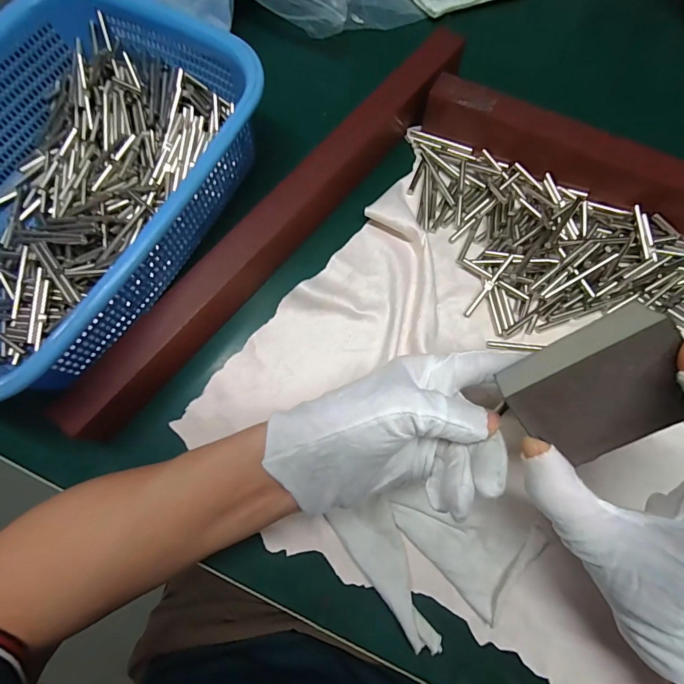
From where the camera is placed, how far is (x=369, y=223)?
296 millimetres

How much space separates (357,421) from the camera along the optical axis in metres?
0.169

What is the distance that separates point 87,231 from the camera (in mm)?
272

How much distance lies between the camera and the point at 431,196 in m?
0.298

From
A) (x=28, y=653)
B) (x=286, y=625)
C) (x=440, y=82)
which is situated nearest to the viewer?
(x=28, y=653)

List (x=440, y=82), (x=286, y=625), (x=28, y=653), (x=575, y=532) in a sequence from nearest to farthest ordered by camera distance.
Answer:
(x=575, y=532), (x=28, y=653), (x=440, y=82), (x=286, y=625)

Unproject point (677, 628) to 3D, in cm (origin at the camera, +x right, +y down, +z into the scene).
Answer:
(13.2, 11.3, 14.7)

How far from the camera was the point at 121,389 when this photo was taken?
0.738 feet

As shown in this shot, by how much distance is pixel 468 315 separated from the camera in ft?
0.887

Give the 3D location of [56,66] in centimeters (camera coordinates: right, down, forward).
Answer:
(-22.7, -21.9, 29.8)

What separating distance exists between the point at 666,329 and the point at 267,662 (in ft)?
1.278

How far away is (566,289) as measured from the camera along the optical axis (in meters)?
0.264

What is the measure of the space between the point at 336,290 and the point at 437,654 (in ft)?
0.751

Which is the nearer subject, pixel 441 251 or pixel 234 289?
pixel 234 289

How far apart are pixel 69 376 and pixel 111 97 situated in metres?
0.226

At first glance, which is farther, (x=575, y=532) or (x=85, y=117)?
(x=85, y=117)

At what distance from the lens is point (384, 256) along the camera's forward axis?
0.931ft

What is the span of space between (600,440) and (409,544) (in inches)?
4.96

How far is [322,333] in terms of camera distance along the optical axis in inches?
10.74

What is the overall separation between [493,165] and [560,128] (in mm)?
47

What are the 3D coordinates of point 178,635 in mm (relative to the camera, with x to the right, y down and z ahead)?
(-156, 280, 358)

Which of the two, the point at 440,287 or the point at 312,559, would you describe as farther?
the point at 440,287

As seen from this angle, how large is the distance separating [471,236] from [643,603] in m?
0.233
